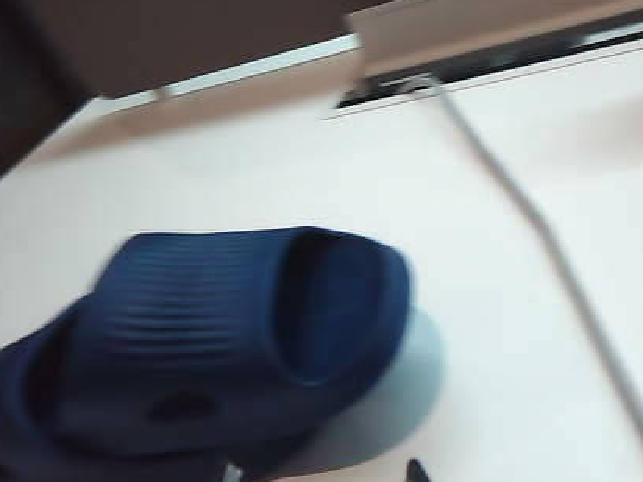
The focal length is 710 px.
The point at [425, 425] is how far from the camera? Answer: approximately 332 mm
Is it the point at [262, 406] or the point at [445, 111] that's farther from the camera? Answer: the point at [445, 111]
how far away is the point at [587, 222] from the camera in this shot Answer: approximately 388 mm
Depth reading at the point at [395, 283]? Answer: approximately 313 mm
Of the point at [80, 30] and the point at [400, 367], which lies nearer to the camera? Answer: the point at [400, 367]
